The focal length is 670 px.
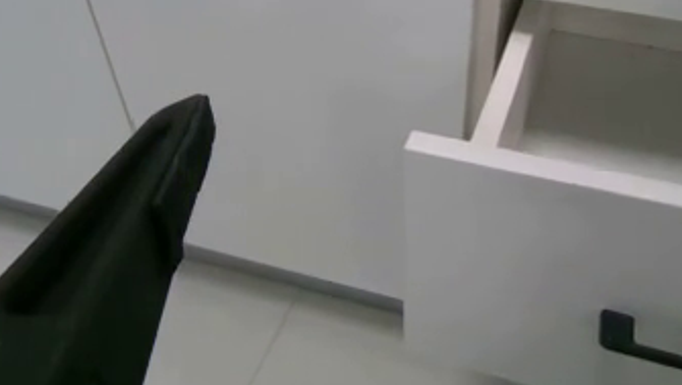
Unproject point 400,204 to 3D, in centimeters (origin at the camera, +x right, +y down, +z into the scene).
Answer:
(6.3, 1.3, 69.9)

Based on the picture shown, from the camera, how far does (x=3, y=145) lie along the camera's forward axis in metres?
0.880

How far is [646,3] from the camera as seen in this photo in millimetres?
462

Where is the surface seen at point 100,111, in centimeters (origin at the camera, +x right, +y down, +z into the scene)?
(-26.3, -9.1, 77.0)

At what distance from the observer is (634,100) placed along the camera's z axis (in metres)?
0.658

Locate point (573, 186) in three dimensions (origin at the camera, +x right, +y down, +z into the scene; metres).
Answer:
(0.129, -0.003, 0.358)

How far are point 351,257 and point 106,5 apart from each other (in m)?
0.370

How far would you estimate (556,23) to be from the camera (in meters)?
0.709

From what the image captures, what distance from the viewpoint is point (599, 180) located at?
357 mm

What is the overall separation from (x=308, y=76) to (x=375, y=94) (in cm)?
6.6

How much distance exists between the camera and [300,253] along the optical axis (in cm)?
81.2

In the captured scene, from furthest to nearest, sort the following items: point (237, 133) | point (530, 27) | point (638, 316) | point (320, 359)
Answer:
point (320, 359), point (237, 133), point (530, 27), point (638, 316)

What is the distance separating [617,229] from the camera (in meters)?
0.366

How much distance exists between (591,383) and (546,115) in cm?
28.2

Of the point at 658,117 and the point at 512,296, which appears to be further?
the point at 658,117

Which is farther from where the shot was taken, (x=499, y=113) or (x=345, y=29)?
(x=345, y=29)

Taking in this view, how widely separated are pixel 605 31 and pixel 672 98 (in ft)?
0.348

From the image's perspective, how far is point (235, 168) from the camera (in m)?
0.752

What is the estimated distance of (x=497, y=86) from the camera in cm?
48.3

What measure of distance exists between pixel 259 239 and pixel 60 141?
26.3cm

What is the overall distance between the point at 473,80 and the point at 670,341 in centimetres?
26.7

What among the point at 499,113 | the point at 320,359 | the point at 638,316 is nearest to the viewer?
the point at 638,316

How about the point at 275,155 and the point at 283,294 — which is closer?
the point at 275,155
